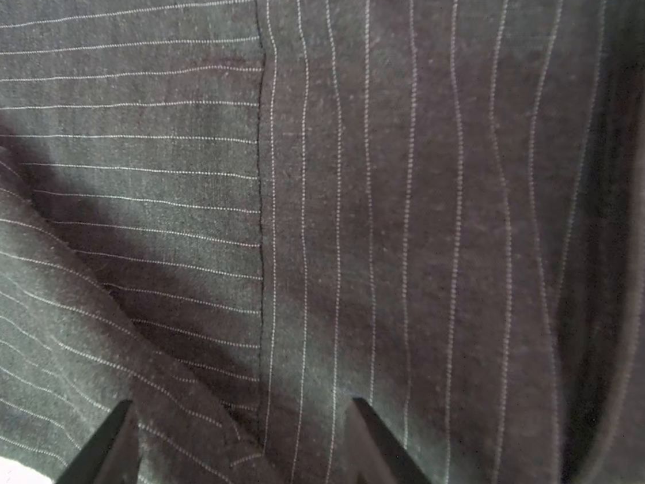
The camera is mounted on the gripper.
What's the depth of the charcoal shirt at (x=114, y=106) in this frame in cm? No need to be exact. Depth: 14 centimetres.
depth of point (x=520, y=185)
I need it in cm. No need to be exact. 11 centimetres or so.
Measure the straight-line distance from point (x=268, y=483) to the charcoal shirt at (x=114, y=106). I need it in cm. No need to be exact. Close to 14 centimetres.
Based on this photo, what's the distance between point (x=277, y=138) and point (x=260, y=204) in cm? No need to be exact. 2 centimetres or so.
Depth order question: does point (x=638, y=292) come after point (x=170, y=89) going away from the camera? no
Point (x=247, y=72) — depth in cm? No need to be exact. Roughly 13 centimetres from the viewpoint.
